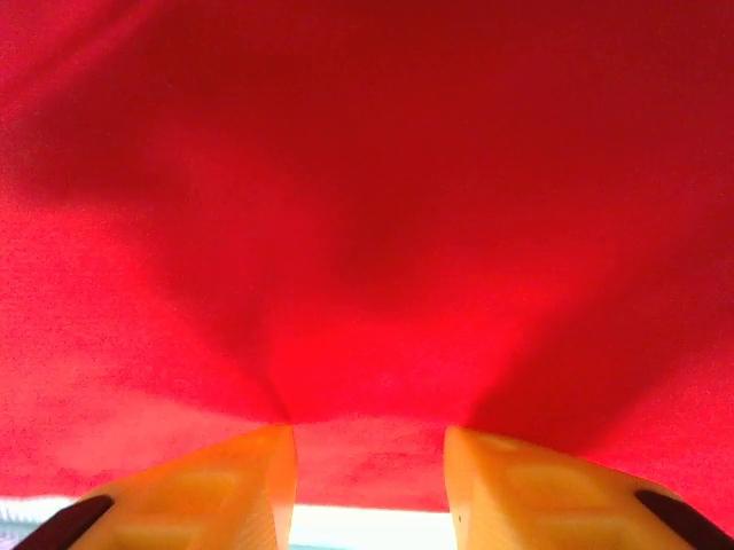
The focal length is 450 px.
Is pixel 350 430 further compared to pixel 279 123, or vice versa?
pixel 350 430

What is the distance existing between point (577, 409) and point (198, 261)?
0.246ft

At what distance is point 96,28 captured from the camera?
5.5 centimetres

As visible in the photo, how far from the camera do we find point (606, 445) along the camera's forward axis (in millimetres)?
91

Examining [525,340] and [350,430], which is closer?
[525,340]

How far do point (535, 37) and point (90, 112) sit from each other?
0.191 ft

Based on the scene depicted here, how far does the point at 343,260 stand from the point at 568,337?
0.04 m

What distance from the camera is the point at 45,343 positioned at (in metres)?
0.10

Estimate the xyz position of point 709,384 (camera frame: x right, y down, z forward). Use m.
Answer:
(0.059, 0.018, 0.076)

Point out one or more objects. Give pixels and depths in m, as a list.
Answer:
- red cloth (367,206): 0.065 m

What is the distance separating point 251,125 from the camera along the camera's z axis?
0.197ft

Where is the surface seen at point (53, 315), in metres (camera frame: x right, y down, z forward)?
(-0.063, 0.008, 0.091)

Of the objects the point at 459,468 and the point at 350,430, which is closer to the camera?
the point at 459,468

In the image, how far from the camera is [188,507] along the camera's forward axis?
70mm

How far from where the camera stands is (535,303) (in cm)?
7.2

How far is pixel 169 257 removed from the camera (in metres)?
0.08

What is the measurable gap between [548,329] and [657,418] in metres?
0.03

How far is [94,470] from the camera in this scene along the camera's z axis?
134mm
